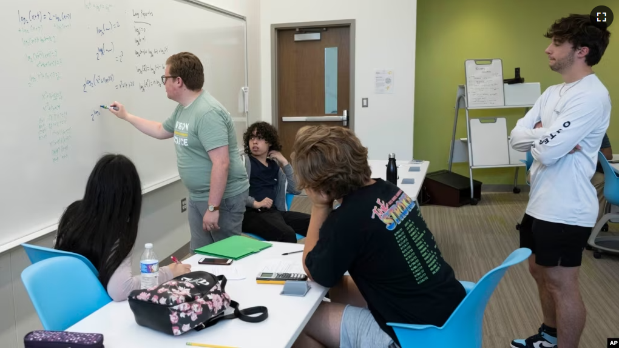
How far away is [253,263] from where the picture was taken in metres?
1.91

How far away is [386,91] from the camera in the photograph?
5.59m

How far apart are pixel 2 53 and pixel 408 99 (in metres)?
4.20

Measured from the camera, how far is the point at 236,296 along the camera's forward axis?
158 centimetres

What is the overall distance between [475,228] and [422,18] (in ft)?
9.32

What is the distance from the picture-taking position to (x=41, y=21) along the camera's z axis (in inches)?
93.0

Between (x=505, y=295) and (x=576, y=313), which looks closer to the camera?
(x=576, y=313)

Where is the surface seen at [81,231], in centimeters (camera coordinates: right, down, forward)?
(-75, 19, 161)

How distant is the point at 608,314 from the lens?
2854mm

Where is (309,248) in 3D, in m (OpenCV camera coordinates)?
(0.00, 0.26, 1.68)

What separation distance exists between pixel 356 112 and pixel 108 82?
130 inches

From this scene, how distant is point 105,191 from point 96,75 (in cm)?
147

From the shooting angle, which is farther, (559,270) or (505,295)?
(505,295)

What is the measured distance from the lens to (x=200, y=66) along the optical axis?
8.45 feet

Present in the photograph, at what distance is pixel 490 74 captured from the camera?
5.61 m

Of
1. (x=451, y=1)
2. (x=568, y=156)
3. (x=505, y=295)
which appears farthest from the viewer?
(x=451, y=1)

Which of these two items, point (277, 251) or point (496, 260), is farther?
point (496, 260)

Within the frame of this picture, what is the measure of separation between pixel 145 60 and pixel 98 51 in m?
0.52

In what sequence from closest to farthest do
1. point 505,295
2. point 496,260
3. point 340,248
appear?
point 340,248 → point 505,295 → point 496,260

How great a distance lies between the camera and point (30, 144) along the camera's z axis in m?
2.33

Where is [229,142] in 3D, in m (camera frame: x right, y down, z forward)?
(-0.43, -0.17, 2.62)

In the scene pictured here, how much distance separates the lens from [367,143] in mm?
5758

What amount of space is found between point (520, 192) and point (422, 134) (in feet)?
4.70
